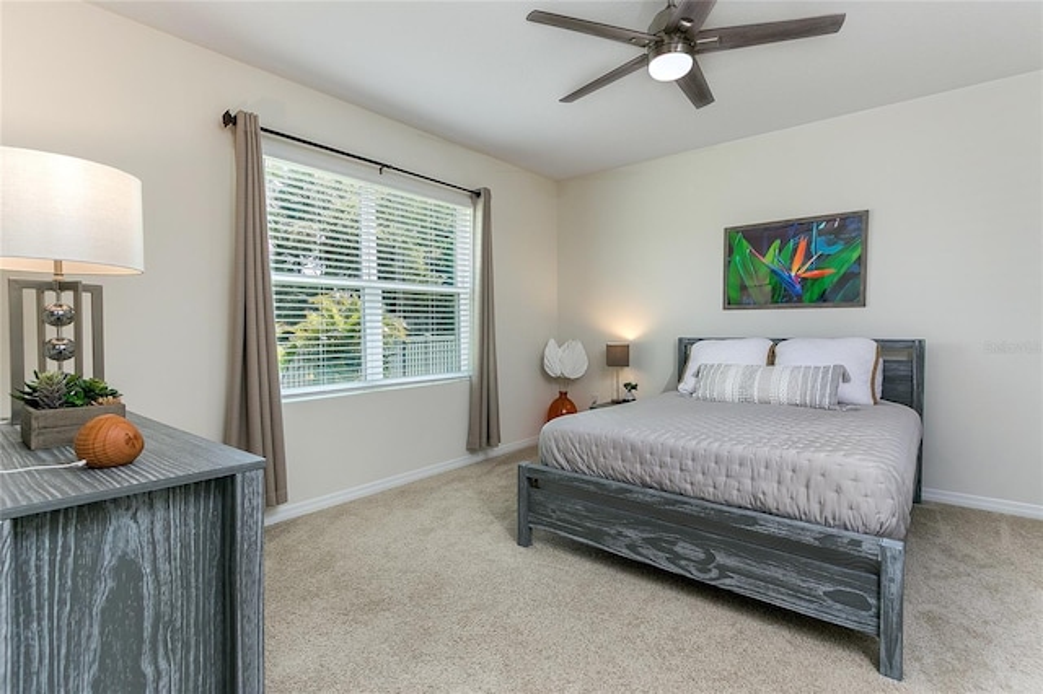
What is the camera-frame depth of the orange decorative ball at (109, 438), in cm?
99.8
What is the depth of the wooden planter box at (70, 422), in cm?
121.4
